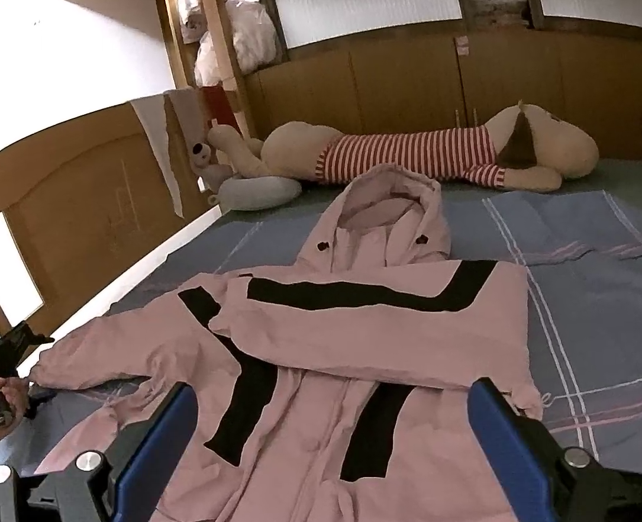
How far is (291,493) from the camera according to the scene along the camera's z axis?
0.266 meters

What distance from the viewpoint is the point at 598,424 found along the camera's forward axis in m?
0.260

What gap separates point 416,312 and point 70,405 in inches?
22.30

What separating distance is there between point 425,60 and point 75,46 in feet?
7.178

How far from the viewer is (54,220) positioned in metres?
0.681

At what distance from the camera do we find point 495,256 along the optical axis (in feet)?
1.962

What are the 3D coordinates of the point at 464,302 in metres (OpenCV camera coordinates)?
(0.176, 0.050, 0.421)

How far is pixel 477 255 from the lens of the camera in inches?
24.20

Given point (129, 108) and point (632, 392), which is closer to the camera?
point (632, 392)

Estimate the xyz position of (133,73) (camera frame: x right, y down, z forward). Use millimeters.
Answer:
(-1403, -1420, 2204)

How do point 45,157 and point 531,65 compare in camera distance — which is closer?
point 45,157

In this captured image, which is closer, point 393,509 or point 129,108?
point 393,509

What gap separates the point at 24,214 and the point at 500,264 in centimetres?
92.6

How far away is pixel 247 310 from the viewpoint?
50.4 centimetres

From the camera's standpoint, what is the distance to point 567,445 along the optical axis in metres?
0.255

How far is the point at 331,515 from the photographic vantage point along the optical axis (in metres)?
0.228

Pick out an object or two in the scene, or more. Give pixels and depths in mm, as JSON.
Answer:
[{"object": "red-and-white striped shirt", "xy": [429, 152], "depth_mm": 988}, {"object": "wooden headboard", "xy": [547, 78], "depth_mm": 987}]

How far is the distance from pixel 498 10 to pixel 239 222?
1.331m
